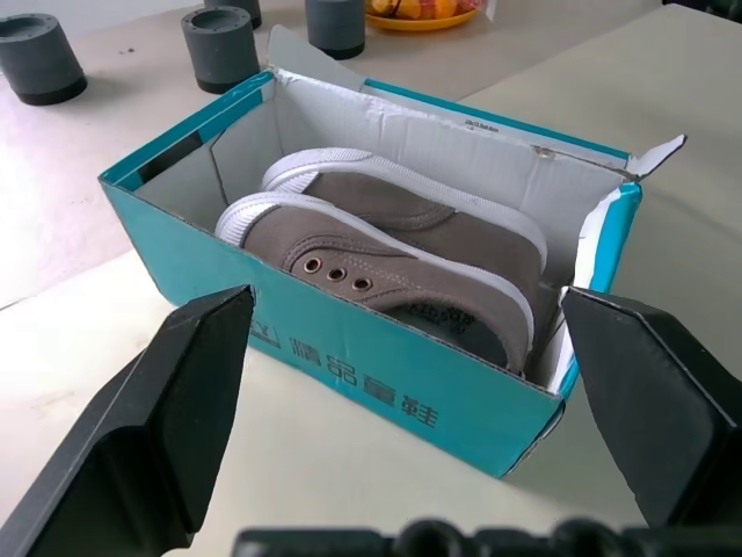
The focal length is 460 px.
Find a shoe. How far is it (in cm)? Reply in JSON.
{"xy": [462, 304], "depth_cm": 18.8}
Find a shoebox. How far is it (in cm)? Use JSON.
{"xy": [485, 414], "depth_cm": 16.6}
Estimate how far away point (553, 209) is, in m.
0.24
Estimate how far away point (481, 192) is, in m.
0.26
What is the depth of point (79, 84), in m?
0.43
